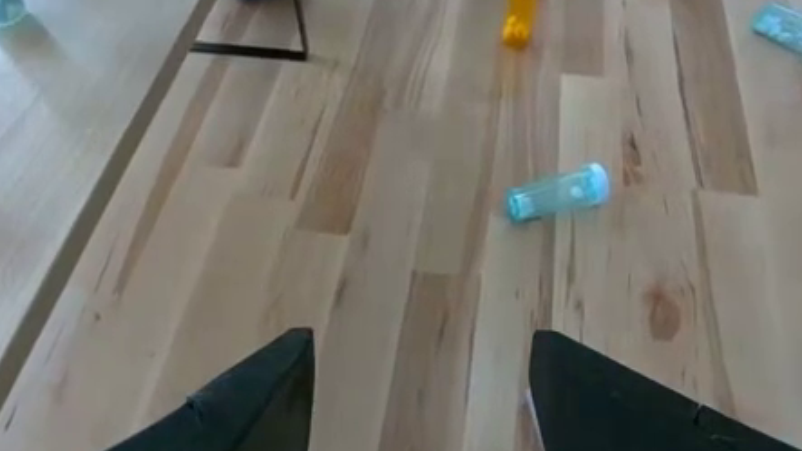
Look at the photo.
Which half of the picture would contain the blue bottle at 567,191, left or right, after a flip that keeps the top and bottom edges where they are?
Answer: left
Which sideways direction, left or right, would bring the gripper nearer to the blue bottle at 567,191 as the camera sees it?
Answer: right
